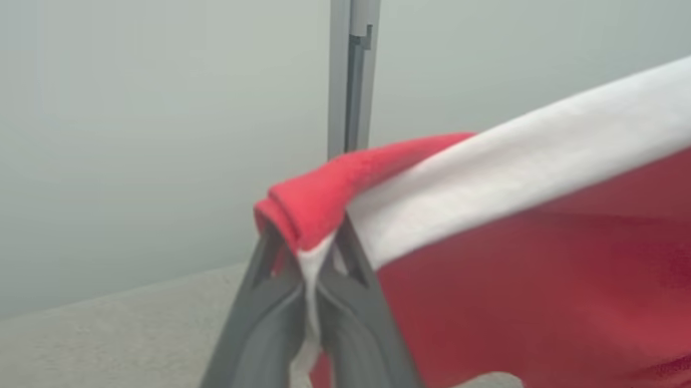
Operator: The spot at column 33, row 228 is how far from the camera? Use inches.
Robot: 22.6
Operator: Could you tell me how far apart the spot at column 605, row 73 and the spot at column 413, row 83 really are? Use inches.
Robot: 15.2
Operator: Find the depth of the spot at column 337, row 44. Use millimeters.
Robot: 649
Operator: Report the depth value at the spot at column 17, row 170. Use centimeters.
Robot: 53.7
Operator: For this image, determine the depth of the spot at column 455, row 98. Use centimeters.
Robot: 77.6
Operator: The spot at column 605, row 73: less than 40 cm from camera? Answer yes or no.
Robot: no
